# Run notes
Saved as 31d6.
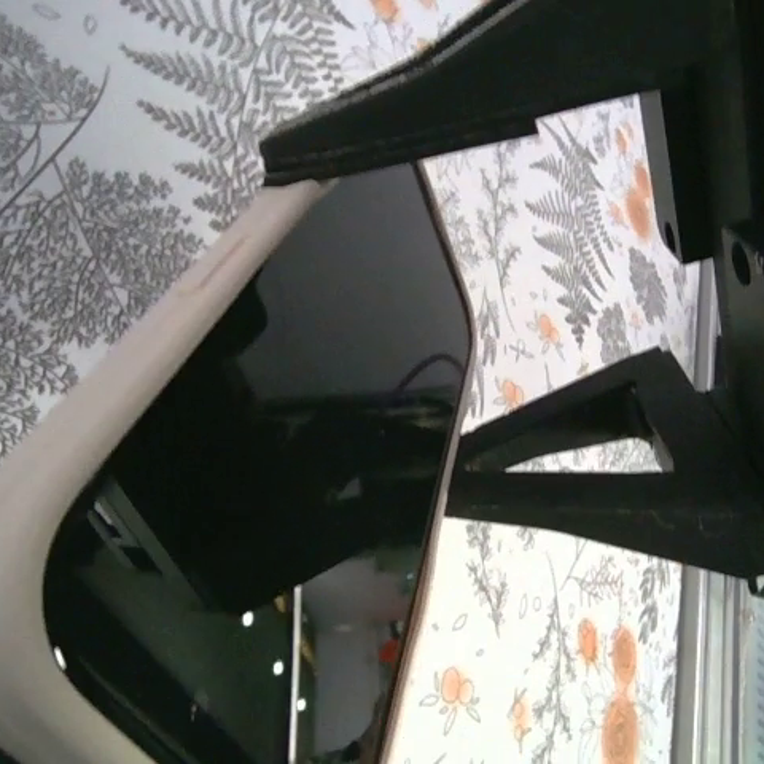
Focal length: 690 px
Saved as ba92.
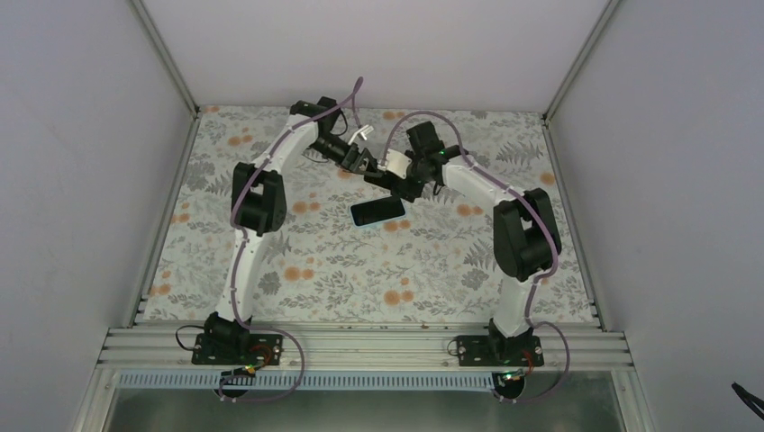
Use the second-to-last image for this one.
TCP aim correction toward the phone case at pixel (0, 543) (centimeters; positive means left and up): (4.3, 3.3)
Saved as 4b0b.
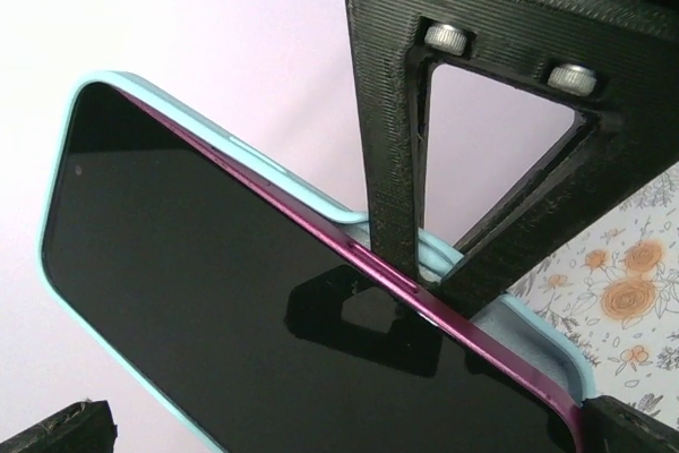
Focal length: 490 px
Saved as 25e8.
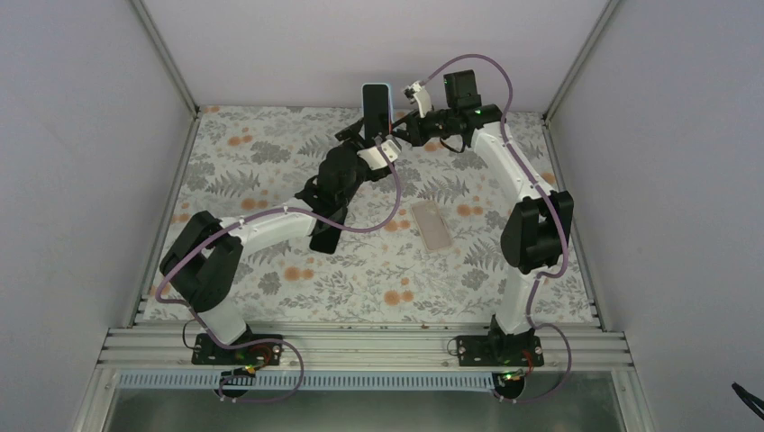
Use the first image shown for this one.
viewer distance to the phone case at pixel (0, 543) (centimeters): 6.1
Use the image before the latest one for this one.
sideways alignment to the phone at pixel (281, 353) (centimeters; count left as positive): 1.4
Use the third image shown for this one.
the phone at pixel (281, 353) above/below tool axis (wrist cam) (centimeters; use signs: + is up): 0.2
